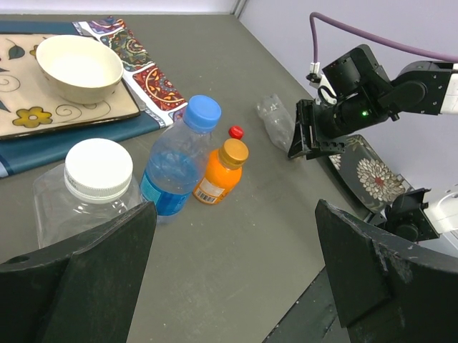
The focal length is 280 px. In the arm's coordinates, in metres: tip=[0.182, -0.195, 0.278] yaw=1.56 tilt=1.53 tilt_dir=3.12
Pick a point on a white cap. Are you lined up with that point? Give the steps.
White cap: at (99, 166)
Going straight down, the gripper lands at: (146, 308)
Offset right in the image ≈ -0.075 m
Offset up in the image ≈ 0.031 m
Image right, in the arm's axes = (cos(yaw), sin(yaw)) = (cos(1.56), sin(1.56)) = (0.011, 1.000)
Image up, in the arm's axes = (-sin(yaw), cos(yaw)) = (-1.000, 0.011)
Move = offset right × image right + offset up × image up = -0.075 × (0.011, 1.000) + 0.031 × (-1.000, 0.011) = (-0.032, -0.075) m
Goal = tip + move = (0.182, -0.195) + (-0.032, -0.075) = (0.150, -0.270) m
Distance to move = √((-0.032)² + (-0.075)²) = 0.082 m
Lined up (within 0.02 m)? 0.082 ≥ 0.02, so no
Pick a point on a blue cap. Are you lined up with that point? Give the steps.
Blue cap: at (202, 114)
Going straight down, the gripper lands at: (146, 308)
Offset right in the image ≈ -0.012 m (as if seen from straight overhead; perspective puts the point's pixel right of the landing spot)
Offset up in the image ≈ 0.118 m
Image right, in the arm's axes = (cos(yaw), sin(yaw)) = (cos(1.56), sin(1.56)) = (0.011, 1.000)
Image up, in the arm's axes = (-sin(yaw), cos(yaw)) = (-1.000, 0.011)
Move = offset right × image right + offset up × image up = -0.012 × (0.011, 1.000) + 0.118 × (-1.000, 0.011) = (-0.118, -0.011) m
Goal = tip + move = (0.182, -0.195) + (-0.118, -0.011) = (0.064, -0.206) m
Distance to move = √((-0.118)² + (-0.011)²) = 0.119 m
Lined up (within 0.02 m)? 0.119 ≥ 0.02, so no
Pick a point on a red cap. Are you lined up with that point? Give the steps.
Red cap: at (236, 131)
Going straight down, the gripper lands at: (146, 308)
Offset right in the image ≈ 0.111 m
Offset up in the image ≈ 0.341 m
Image right, in the arm's axes = (cos(yaw), sin(yaw)) = (cos(1.56), sin(1.56)) = (0.011, 1.000)
Image up, in the arm's axes = (-sin(yaw), cos(yaw)) = (-1.000, 0.011)
Move = offset right × image right + offset up × image up = 0.111 × (0.011, 1.000) + 0.341 × (-1.000, 0.011) = (-0.340, 0.115) m
Goal = tip + move = (0.182, -0.195) + (-0.340, 0.115) = (-0.158, -0.080) m
Distance to move = √((-0.340)² + 0.115²) = 0.359 m
Lined up (within 0.02 m)? 0.359 ≥ 0.02, so no
